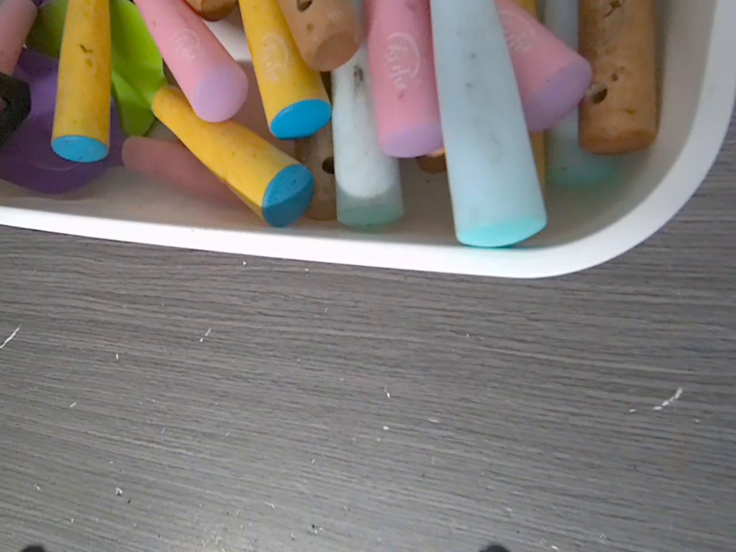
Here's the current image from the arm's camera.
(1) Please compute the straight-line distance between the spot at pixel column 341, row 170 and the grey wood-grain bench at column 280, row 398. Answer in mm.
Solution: 120mm
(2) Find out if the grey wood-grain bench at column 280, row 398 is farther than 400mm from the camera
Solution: nope
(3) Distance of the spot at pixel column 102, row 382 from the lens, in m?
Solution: 0.304m
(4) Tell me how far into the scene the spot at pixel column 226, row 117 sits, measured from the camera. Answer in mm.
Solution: 216mm
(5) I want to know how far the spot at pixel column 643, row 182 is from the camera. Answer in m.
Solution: 0.180m
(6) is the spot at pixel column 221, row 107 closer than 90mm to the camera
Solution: nope
